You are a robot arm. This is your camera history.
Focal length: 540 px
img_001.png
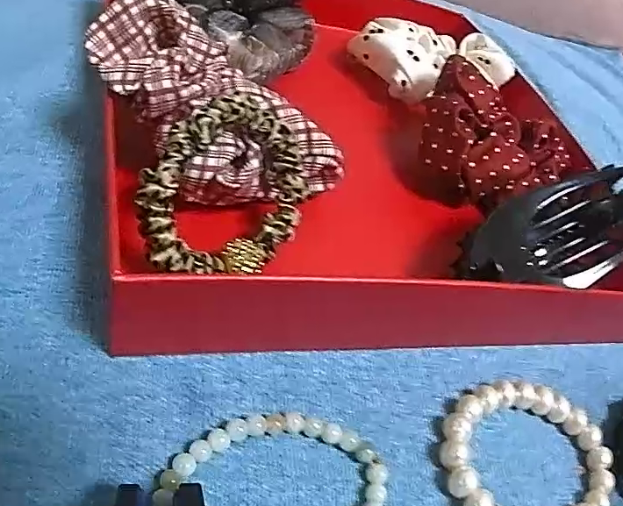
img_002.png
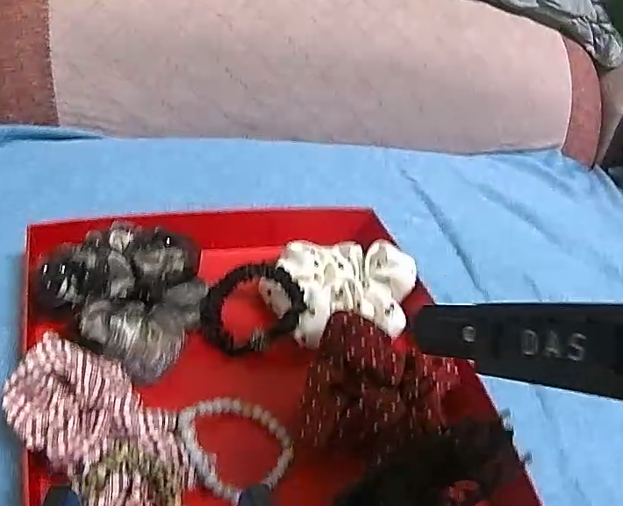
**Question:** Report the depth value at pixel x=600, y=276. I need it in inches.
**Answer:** 18.7 in

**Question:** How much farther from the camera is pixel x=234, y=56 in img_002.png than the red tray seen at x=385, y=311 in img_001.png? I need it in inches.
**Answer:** 14.1 in

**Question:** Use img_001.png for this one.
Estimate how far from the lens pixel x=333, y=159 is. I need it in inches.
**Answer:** 7.6 in

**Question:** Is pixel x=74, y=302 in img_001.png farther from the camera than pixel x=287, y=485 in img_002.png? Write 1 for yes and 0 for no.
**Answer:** 0

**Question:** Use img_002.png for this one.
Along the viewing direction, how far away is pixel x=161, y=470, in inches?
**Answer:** 8.0 in

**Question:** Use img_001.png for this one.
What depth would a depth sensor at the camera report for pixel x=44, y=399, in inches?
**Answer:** 4.8 in

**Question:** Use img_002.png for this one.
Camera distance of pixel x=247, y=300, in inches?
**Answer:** 13.1 in

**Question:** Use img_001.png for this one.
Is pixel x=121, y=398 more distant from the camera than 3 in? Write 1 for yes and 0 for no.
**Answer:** 1

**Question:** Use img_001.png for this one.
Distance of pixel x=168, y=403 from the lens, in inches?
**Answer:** 5.3 in

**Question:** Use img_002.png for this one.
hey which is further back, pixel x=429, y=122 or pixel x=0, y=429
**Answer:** pixel x=429, y=122

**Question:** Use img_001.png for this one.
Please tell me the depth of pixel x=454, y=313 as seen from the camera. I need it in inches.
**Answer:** 6.5 in

